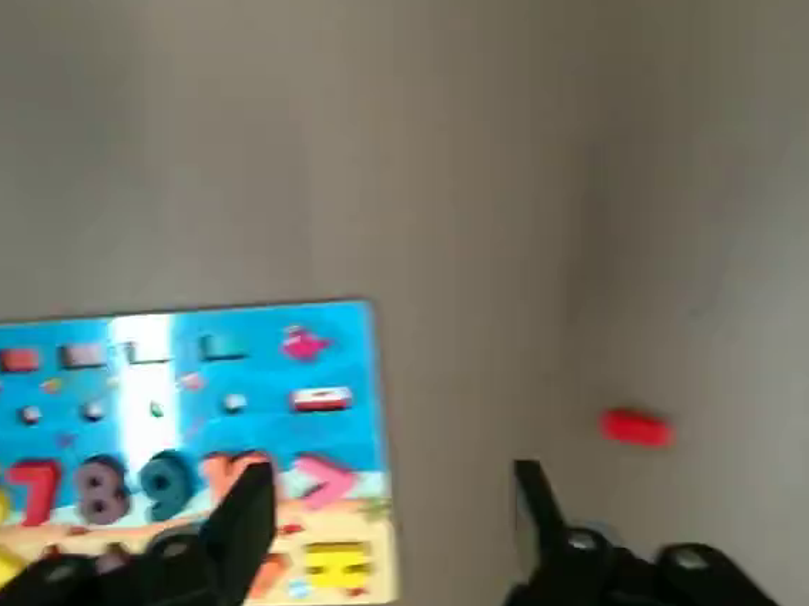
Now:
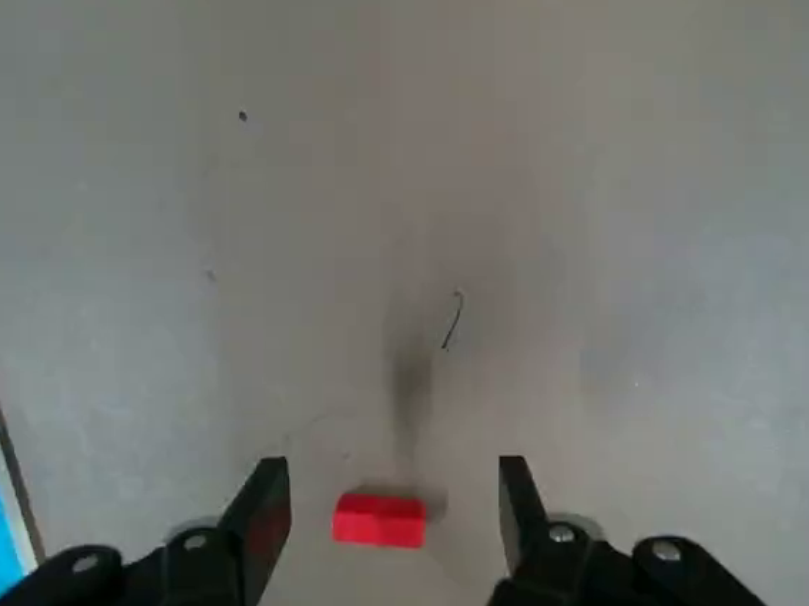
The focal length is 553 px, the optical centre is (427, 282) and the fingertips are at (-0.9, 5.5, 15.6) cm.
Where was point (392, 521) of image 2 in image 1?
[644, 426]
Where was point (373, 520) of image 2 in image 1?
[631, 426]
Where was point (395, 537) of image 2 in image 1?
[648, 438]
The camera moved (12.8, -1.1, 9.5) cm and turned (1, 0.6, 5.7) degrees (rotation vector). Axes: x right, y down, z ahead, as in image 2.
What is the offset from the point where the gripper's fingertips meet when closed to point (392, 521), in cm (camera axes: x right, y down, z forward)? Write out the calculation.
Match in image 1: (644, 426)
Lens distortion: small
Corrected for the turn = (644, 426) rotated by (-1, -0.6, -5.7) degrees = (652, 414)
Shift in x = 652 - 392 = 260 px
Pixels from centre = 652 - 427 = 225 px
Depth = (focal length * move right - pixels from centre * move ahead) / shift = (553 * 12.8 - 225 * 9.5) / 260 = (7078.4 - 2137.5) / 260 = 4940.9 / 260 = 19.0 cm
Right of the camera = (x - centre x) * depth / focal length = (392 - 427) * 19.0 / 553 = -1.2 cm
Down from the camera = (y - centre y) * depth / focal length = (521 - 282) * 19.0 / 553 = 8.2 cm
From the fingertips = (right, down, depth) - fingertips = (-1.2, 8.2, 19.0) - (-0.9, 5.5, 15.6) = (-0.3, 2.7, 3.4) cm
Between the fingers? no
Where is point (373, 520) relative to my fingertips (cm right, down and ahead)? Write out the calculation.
Match in image 1: (631, 426)
Lens distortion: small
Corrected for the turn = (631, 426) rotated by (-1, -0.6, -5.7) degrees = (639, 415)
Shift in x = 639 - 373 = 266 px
Pixels from centre = 639 - 427 = 212 px
Depth = (focal length * move right - pixels from centre * move ahead) / shift = (553 * 12.8 - 212 * 9.5) / 266 = (7078.4 - 2014) / 266 = 5064.4 / 266 = 19.0 cm
Right of the camera = (x - centre x) * depth / focal length = (373 - 427) * 19.0 / 553 = -1.9 cm
Down from the camera = (y - centre y) * depth / focal length = (520 - 282) * 19.0 / 553 = 8.2 cm
From the fingertips = (right, down, depth) - fingertips = (-1.9, 8.2, 19.0) - (-0.9, 5.5, 15.6) = (-1.0, 2.7, 3.4) cm
Between the fingers? no
